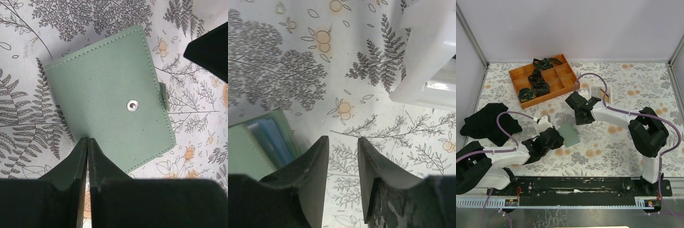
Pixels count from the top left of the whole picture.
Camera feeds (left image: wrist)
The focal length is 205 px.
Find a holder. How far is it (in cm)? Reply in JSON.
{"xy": [107, 95], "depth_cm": 15.1}
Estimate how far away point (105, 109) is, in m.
0.153
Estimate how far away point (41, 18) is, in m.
0.145
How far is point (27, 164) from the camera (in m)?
0.149
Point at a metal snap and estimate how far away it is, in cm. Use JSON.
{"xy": [132, 105], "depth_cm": 15.8}
